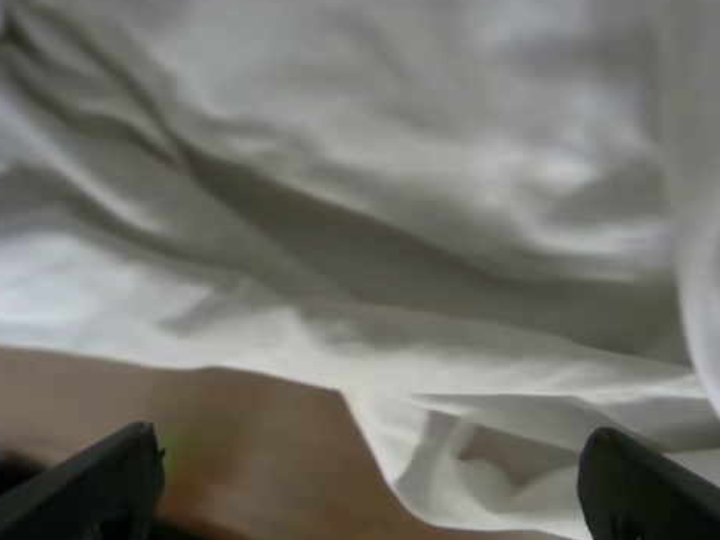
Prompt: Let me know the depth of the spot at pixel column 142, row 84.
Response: 13.8 cm.

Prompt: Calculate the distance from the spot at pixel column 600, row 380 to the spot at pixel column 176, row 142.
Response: 13.1 cm.

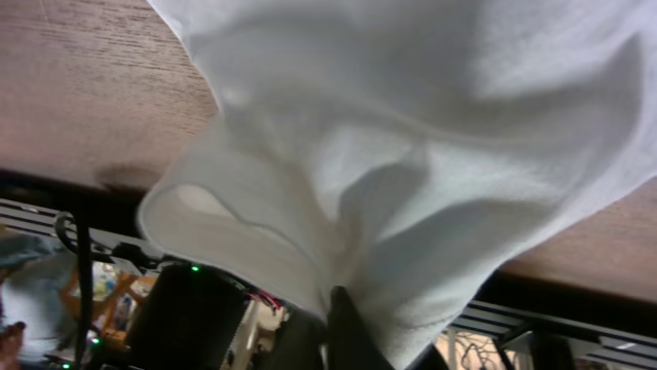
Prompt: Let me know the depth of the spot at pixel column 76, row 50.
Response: 14.9 cm.

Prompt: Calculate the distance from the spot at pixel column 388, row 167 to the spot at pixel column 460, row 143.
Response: 3.2 cm.

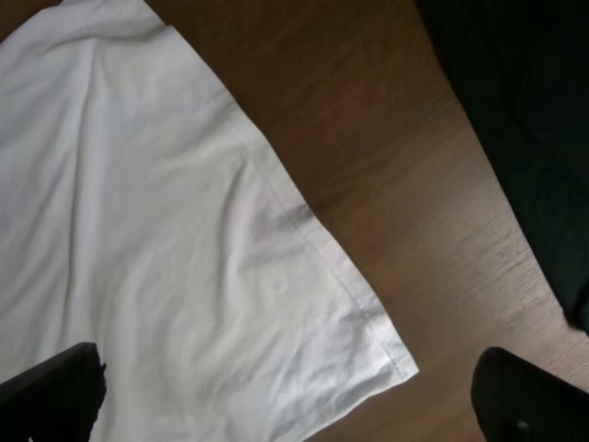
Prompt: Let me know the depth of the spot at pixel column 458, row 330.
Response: 38.0 cm.

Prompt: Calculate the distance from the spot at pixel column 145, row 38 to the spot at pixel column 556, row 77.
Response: 34.0 cm.

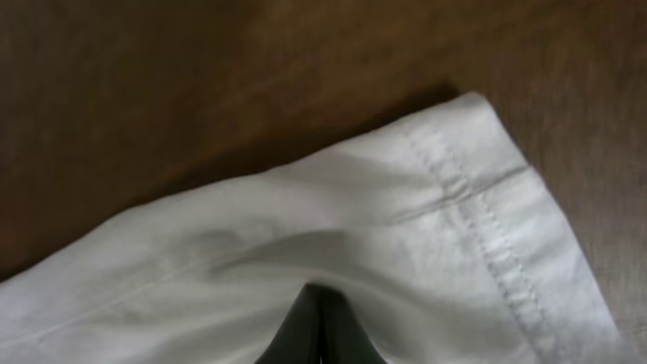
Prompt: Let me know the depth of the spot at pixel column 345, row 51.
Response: 8.9 cm.

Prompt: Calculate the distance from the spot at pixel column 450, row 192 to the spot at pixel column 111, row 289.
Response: 11.4 cm.

